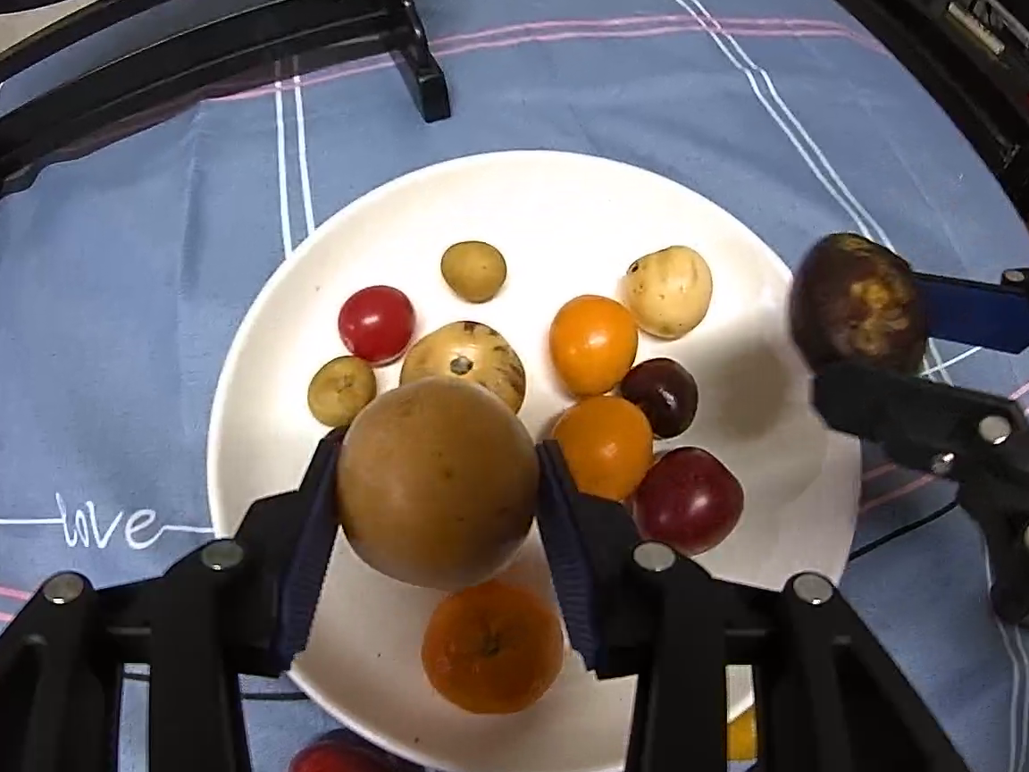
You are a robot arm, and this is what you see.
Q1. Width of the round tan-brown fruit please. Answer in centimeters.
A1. 4.0

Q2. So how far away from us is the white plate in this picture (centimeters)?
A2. 24.6

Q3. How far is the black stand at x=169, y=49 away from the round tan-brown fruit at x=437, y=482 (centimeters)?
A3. 32.3

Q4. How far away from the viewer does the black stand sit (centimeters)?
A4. 29.0

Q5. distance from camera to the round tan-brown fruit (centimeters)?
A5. 9.7

